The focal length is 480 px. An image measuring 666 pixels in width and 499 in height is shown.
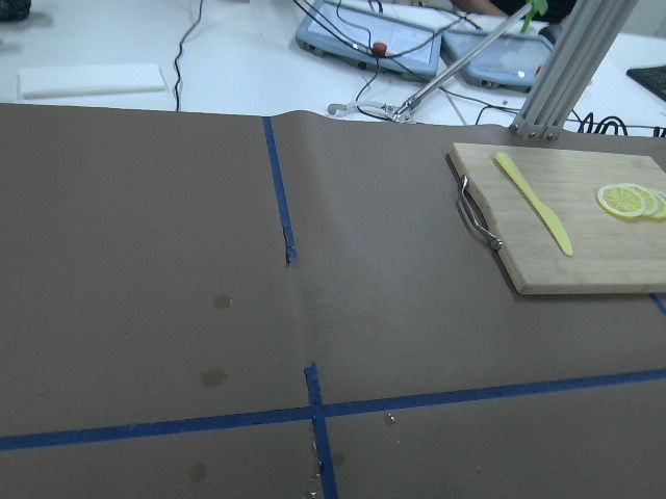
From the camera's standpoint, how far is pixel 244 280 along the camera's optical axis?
446mm

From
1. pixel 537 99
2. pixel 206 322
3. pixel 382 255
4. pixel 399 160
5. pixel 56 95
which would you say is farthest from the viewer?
pixel 56 95

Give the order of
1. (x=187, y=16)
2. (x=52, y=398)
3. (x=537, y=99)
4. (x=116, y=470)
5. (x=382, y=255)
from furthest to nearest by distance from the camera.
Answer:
(x=187, y=16), (x=537, y=99), (x=382, y=255), (x=52, y=398), (x=116, y=470)

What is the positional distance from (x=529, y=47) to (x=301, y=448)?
44.51 inches

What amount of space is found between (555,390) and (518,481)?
98 mm

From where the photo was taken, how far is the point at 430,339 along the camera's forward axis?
441 millimetres

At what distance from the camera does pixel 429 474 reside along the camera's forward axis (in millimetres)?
359

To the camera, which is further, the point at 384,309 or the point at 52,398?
the point at 384,309

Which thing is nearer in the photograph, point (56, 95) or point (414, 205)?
point (414, 205)

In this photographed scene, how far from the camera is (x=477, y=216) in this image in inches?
22.19

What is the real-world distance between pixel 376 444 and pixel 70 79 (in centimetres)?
73.8

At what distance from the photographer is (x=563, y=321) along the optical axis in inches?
19.13

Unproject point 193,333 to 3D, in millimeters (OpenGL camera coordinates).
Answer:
(-116, -67, -400)

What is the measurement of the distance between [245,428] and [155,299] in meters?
0.138

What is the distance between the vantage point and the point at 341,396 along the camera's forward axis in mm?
387

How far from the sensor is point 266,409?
0.369 metres

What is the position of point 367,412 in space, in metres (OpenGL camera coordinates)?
(0.027, -0.127, -0.382)

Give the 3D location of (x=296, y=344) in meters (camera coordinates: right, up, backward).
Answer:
(-0.032, -0.079, -0.411)

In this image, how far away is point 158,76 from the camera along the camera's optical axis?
0.820 metres

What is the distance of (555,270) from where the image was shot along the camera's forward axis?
1.665 ft

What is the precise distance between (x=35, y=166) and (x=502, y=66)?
92.9cm

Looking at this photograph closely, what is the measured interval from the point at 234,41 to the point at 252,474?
0.865 meters

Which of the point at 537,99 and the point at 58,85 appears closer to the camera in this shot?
the point at 537,99
